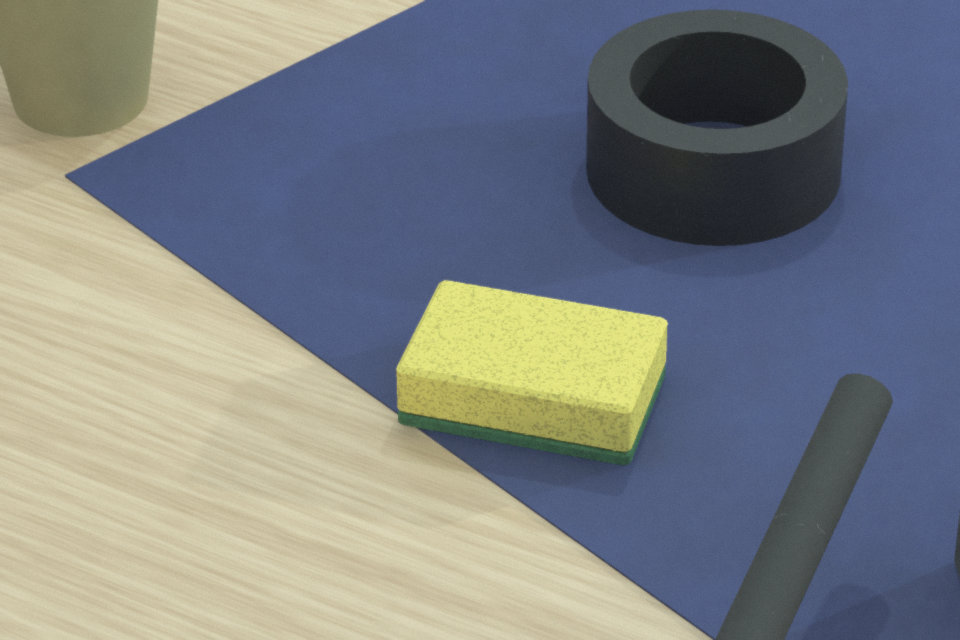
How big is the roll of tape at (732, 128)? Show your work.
True size: about 10.9 cm
Edges: (587, 121), (843, 134)
Size in pixels = sqrt((843 - 587)^2 + (134 - 121)^2) = 256 px
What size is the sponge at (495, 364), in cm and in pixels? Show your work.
True size: about 10.1 cm
Edges: (406, 348), (657, 394)
Size in pixels = sqrt((657 - 406)^2 + (394 - 348)^2) = 255 px
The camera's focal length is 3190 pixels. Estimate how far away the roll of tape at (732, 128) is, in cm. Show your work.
Distance = focal length * true size / size in pixels = 3190 * 10.9 / 256 = 135.8 cm
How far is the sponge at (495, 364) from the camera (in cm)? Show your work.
Distance = focal length * true size / size in pixels = 3190 * 10.1 / 255 = 126.3 cm
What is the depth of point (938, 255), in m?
1.356
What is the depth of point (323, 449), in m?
1.259
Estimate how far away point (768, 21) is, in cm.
141.3
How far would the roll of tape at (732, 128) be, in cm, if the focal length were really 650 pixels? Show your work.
Distance = focal length * true size / size in pixels = 650 * 10.9 / 256 = 27.7 cm
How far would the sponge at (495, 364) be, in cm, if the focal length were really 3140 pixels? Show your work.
Distance = focal length * true size / size in pixels = 3140 * 10.1 / 255 = 124.4 cm
